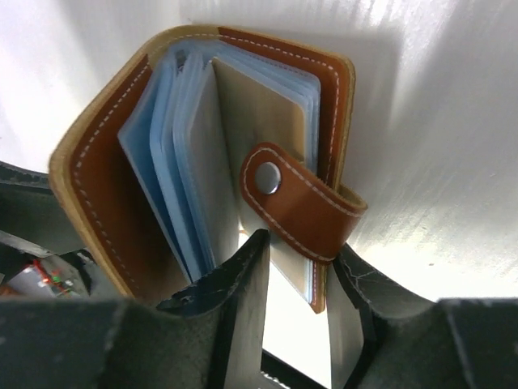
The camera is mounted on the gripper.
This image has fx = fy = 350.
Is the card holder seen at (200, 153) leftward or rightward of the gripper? left
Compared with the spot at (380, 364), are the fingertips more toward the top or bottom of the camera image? top
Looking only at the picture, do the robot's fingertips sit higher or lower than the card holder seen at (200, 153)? lower
